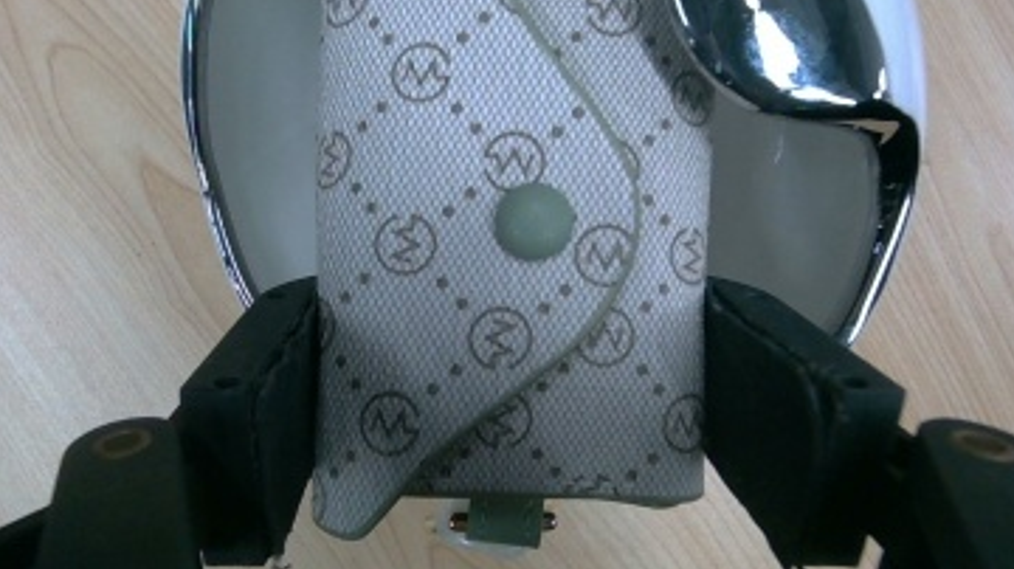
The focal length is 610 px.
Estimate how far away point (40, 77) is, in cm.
18.2
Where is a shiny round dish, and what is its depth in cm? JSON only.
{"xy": [899, 122], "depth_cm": 8.4}
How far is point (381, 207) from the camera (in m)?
0.084
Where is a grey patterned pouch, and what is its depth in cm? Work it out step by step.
Position in the image: (511, 223)
Opposite edges: (318, 236), (704, 243)
Apparent size = sqrt((704 - 318)^2 + (243 - 236)^2) = 386 px
Physical size: about 5.4 cm
Depth = focal length * physical size / apparent size = 610 * 5.4 / 386 = 8.5 cm
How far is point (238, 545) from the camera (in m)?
0.070
